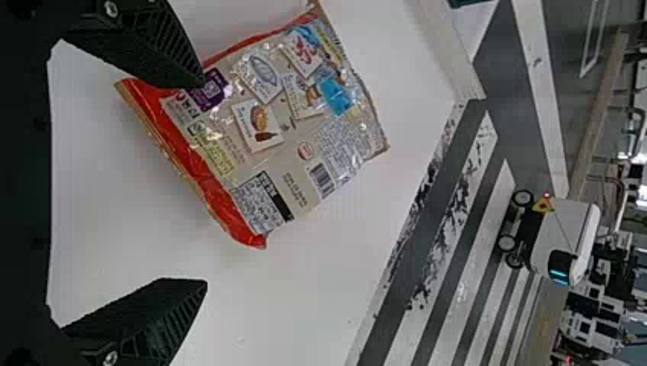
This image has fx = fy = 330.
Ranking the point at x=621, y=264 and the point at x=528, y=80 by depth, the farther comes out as the point at x=621, y=264.
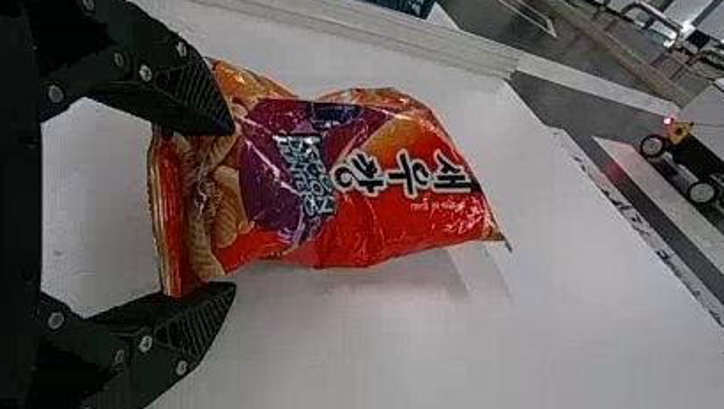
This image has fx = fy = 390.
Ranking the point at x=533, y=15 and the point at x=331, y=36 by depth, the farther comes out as the point at x=533, y=15.
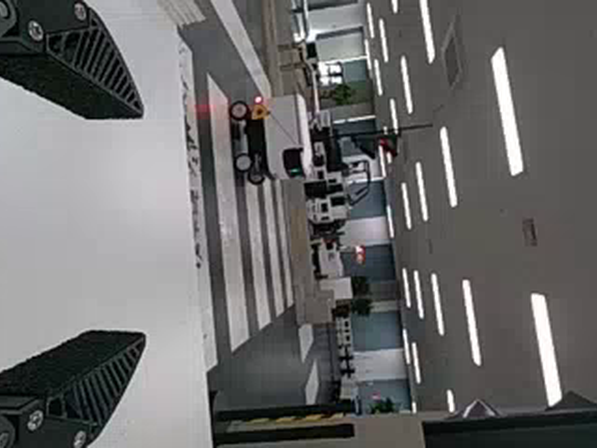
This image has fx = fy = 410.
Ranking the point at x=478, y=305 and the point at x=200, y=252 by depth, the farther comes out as the point at x=478, y=305.
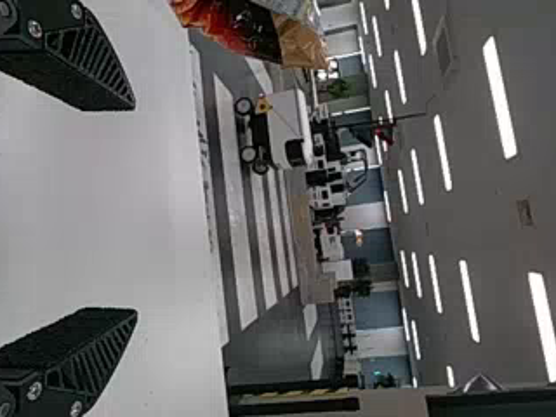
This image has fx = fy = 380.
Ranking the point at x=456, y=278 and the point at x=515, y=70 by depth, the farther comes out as the point at x=456, y=278.
